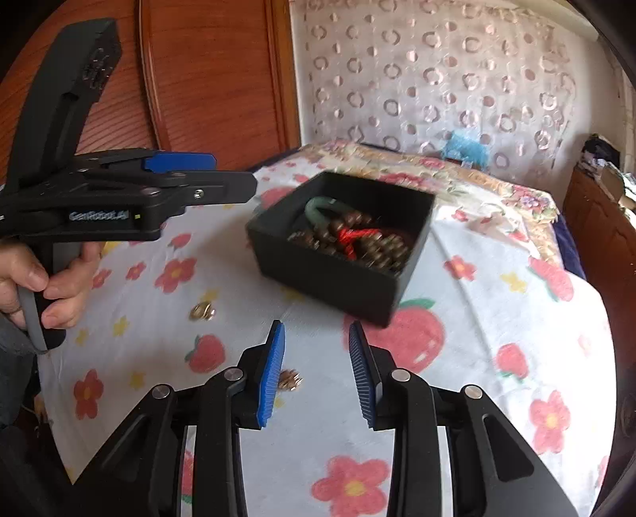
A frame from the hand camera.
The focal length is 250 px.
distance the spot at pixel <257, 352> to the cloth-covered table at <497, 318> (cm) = 19
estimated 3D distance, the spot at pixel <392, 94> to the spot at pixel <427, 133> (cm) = 42
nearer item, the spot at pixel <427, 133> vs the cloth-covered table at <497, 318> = cloth-covered table at <497, 318>
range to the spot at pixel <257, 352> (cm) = 9
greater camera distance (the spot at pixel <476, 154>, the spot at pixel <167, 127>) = spot at pixel <476, 154>
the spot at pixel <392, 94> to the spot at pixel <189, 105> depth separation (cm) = 82
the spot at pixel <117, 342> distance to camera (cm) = 18
